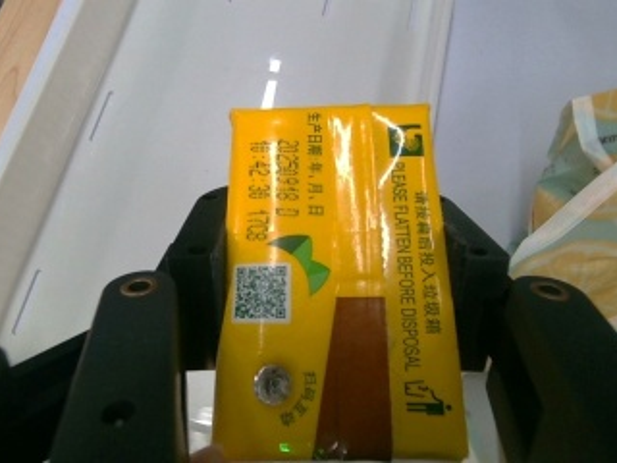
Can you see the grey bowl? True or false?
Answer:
False.
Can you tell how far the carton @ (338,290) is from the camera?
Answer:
8.6 centimetres.
